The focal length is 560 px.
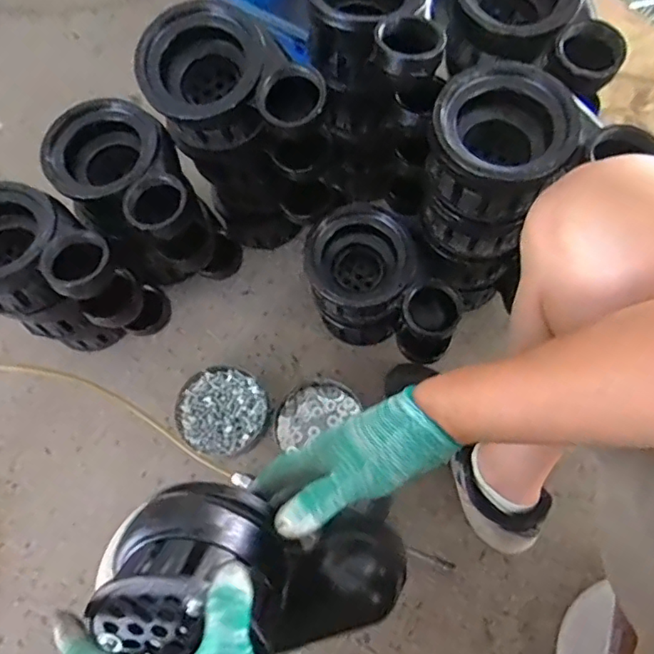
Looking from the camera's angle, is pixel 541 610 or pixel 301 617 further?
pixel 541 610

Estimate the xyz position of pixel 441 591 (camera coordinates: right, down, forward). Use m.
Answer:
(0.151, 0.349, 0.736)

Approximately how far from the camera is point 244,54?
0.639 m

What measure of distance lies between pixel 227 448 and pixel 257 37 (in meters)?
0.530

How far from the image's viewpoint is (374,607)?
0.413 meters

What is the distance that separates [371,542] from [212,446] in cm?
42.3

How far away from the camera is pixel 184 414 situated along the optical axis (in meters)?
0.823

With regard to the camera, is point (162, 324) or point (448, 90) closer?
point (448, 90)

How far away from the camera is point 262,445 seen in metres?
0.811

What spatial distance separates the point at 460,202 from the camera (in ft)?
2.009

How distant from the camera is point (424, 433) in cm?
39.9

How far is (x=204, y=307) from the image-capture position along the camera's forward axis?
2.948ft

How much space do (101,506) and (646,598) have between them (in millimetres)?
684

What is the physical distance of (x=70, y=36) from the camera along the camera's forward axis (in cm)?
110.3

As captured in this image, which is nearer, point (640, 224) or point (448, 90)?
point (640, 224)

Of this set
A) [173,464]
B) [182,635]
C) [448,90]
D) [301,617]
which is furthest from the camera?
[173,464]

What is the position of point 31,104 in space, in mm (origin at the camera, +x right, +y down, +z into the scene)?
(-559, -422, 1063)

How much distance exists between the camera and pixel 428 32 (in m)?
0.598

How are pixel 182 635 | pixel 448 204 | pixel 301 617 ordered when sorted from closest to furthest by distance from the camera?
pixel 182 635, pixel 301 617, pixel 448 204

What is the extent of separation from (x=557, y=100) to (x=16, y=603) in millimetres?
912

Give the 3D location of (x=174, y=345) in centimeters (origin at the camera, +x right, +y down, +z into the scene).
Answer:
(-23.9, 2.9, 88.1)

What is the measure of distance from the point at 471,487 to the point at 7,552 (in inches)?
25.21

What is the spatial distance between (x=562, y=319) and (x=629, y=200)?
0.344 feet
